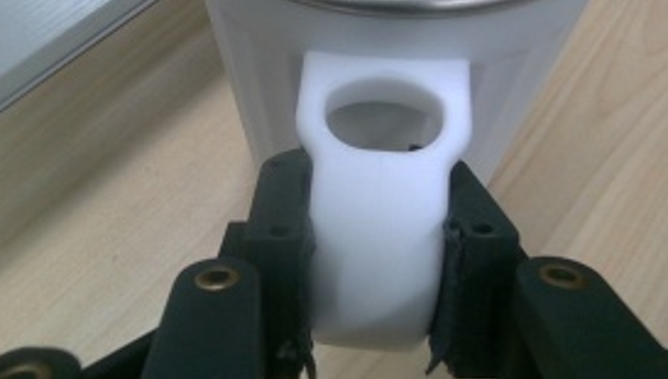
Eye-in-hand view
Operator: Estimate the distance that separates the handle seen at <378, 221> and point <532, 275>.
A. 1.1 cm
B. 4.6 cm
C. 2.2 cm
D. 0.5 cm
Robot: C. 2.2 cm
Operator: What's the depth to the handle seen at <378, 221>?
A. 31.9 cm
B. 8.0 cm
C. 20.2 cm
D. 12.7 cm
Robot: B. 8.0 cm
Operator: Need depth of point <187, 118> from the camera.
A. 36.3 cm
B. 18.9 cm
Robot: B. 18.9 cm
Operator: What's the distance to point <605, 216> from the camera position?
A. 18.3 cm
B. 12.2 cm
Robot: A. 18.3 cm
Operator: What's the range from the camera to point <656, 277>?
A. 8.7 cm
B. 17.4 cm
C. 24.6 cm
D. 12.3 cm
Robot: B. 17.4 cm
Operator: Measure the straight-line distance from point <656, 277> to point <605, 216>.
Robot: 2.4 cm
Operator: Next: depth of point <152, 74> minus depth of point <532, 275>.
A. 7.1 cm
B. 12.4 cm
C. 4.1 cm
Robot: B. 12.4 cm
